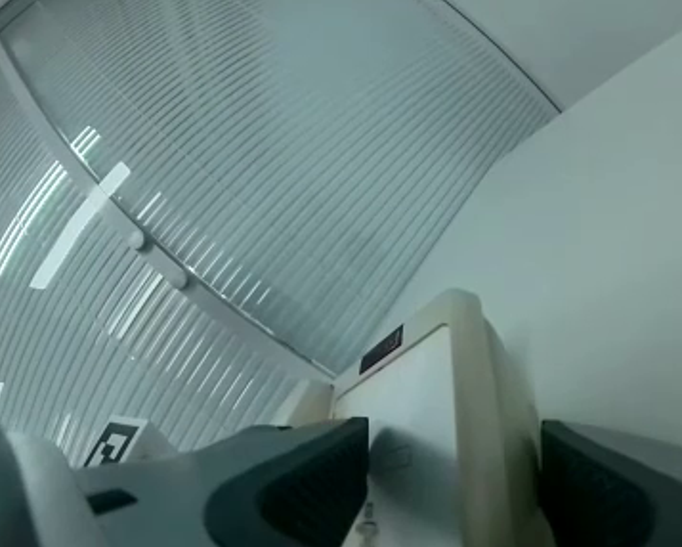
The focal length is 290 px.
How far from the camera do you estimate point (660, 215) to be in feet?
0.295

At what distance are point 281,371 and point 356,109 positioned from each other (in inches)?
22.10

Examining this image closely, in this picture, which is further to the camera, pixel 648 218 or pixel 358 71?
pixel 358 71

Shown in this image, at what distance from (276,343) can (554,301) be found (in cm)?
44.5

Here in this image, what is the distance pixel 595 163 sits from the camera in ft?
0.596

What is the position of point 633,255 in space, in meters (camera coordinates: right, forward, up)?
(0.148, 0.098, 0.010)

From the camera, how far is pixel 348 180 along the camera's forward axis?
58.5 centimetres

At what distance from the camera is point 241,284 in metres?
0.530

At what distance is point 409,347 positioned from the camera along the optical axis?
10.8 centimetres

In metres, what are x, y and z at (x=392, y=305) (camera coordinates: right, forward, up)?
(0.096, 0.547, -0.061)

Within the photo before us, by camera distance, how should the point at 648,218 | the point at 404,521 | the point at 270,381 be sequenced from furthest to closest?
1. the point at 270,381
2. the point at 648,218
3. the point at 404,521

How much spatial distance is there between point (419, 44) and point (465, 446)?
0.953 meters

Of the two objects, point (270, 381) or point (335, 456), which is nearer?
point (335, 456)

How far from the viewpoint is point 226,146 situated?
0.570 metres

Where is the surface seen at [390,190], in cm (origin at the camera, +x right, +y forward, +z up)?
(9.8, 59.2, 17.5)

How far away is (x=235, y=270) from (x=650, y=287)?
555 mm

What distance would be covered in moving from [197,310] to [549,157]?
596 mm

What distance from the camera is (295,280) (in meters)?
0.541

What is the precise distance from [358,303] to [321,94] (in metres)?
0.468

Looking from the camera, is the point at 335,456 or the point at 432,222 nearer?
the point at 335,456

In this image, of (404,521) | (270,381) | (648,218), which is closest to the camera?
(404,521)

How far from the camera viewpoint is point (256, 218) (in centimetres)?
55.3

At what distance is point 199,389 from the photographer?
1.607ft
